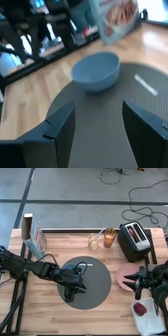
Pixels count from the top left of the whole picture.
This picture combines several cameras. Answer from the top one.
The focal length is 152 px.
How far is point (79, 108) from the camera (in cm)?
44.1
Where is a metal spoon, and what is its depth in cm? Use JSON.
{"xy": [144, 85], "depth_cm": 42.5}
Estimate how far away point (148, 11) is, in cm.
81.7
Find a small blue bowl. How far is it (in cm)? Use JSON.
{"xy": [96, 70], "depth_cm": 51.3}
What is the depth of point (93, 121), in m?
0.389
